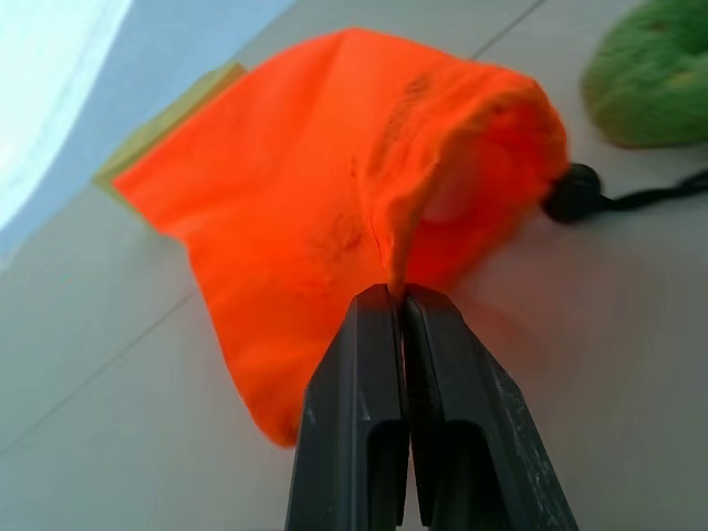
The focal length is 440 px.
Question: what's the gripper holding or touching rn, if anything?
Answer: It appears to be pinching the edge of the bright orange fabric item.

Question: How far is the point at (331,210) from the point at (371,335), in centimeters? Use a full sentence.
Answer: The Euclidean distance from the point at (331,210) to the point at (371,335) measures 8.6 cm.

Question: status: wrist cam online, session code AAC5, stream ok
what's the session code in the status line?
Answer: The session code is AAC5.

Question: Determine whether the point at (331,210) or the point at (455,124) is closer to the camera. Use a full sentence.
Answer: Between the point at (331,210) and the point at (455,124), the one that comes first in depth is the point at (455,124).

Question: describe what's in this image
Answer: A black two-jaw gripper is at the edge of a bright orange fabric item on a pale surface, with a yellowish item behind it, a fuzzy green object at the upper right and a black cord with a rounded end at the right.

